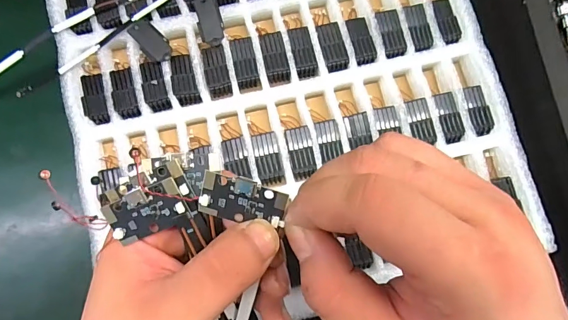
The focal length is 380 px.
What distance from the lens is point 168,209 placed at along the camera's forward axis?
0.161 metres

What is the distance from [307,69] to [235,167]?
0.100 m

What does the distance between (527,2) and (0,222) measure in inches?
19.74

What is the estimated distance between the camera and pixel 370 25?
1.041 feet

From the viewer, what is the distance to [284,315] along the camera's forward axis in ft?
0.573

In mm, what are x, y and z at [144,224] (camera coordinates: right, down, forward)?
(-62, 28, 163)

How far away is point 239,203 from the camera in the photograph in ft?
0.512

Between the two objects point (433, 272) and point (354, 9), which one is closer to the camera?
point (433, 272)

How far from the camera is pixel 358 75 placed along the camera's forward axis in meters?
0.312

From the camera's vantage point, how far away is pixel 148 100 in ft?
0.973

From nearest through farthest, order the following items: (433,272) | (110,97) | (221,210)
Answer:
1. (433,272)
2. (221,210)
3. (110,97)

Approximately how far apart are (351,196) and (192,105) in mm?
207

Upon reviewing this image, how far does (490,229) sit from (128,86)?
270mm

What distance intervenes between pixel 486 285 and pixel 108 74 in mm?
292

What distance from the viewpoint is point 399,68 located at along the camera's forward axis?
31.6 cm

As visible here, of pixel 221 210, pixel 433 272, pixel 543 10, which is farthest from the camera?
pixel 543 10

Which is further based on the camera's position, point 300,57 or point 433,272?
point 300,57

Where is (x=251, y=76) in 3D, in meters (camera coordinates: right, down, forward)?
(-0.027, -0.068, 0.305)

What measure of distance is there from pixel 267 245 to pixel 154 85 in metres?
0.199

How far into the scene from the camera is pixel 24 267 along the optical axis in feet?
1.103

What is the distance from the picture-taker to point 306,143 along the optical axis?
302 mm

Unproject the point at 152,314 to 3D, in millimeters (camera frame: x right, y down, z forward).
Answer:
(-51, 60, 146)

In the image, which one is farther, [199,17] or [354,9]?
[354,9]
